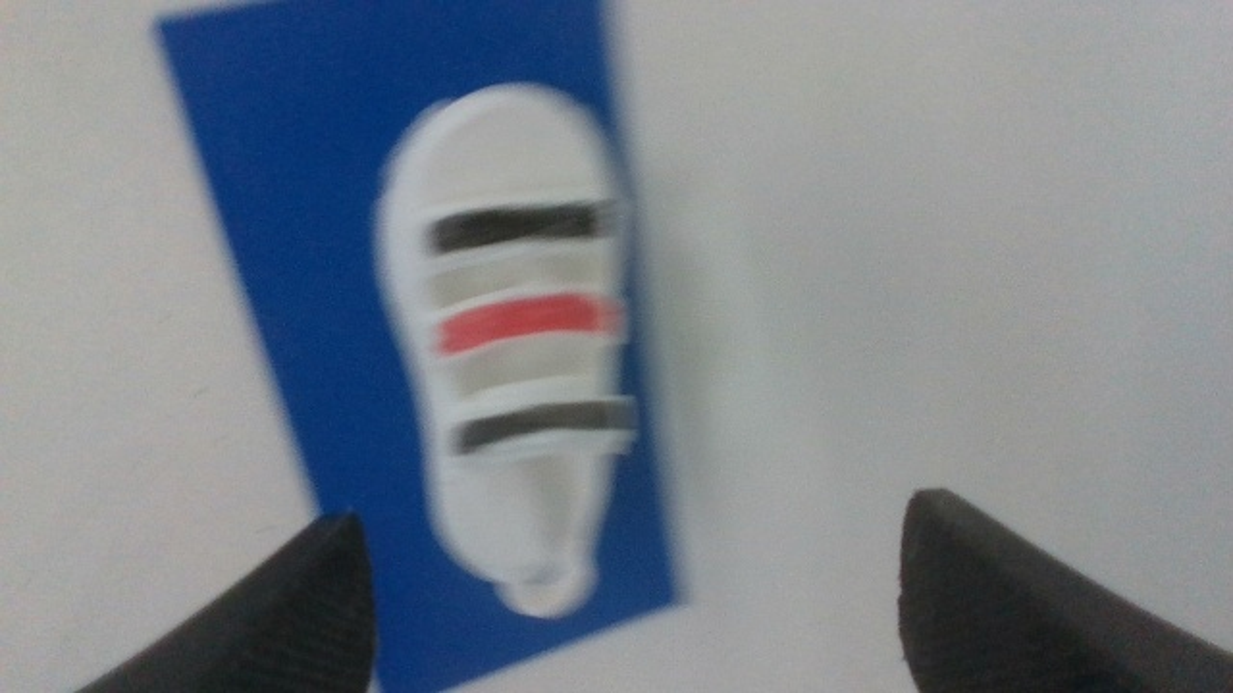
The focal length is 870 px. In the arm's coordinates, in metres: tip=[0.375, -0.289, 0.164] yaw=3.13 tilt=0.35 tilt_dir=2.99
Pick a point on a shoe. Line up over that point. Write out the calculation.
Shoe: at (513, 330)
Going straight down, the gripper lands at: (498, 340)
Gap right in the picture ≈ 0.004 m
Gap up in the picture ≈ 0.002 m
Picture right, in the arm's axes = (cos(yaw), sin(yaw)) = (cos(3.13), sin(3.13)) = (-1.000, 0.012)
Picture up, in the arm's axes = (-sin(yaw), cos(yaw)) = (-0.012, -1.000)
Move = gap right × picture right + gap up × picture up = 0.004 × (-1.000, 0.012) + 0.002 × (-0.012, -1.000) = (-0.004, -0.002) m
Target = tip + move = (0.375, -0.289) + (-0.004, -0.002) = (0.371, -0.291) m
Distance to move = √((-0.004)² + (-0.002)²) = 0.004 m
Lined up to begin with (within 0.02 m)? 0.004 < 0.02, so yes
